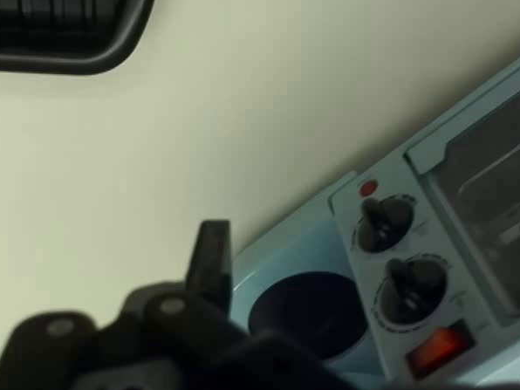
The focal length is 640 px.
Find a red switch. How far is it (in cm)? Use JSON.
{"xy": [441, 350], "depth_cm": 26.6}
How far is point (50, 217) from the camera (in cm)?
42.9
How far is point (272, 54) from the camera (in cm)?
38.6
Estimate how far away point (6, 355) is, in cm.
10.2
